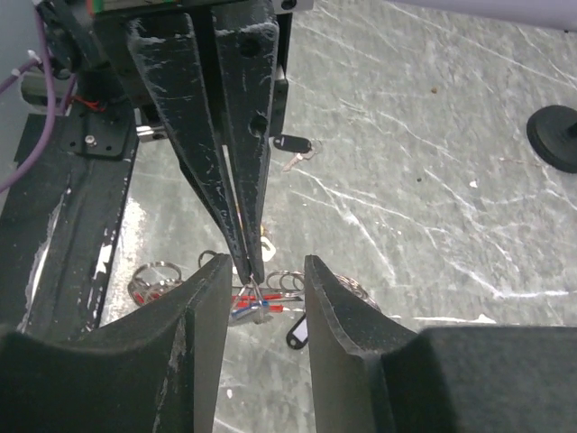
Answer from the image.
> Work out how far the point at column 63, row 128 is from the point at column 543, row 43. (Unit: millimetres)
747
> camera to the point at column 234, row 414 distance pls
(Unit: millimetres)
373
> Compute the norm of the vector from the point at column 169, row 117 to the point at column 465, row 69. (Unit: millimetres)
591
